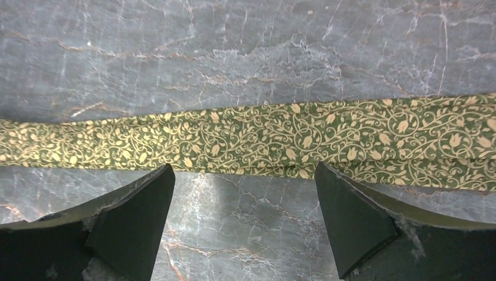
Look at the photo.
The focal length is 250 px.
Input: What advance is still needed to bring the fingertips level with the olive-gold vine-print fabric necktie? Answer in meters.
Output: 0.015 m
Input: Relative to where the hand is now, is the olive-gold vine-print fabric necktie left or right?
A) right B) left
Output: A) right
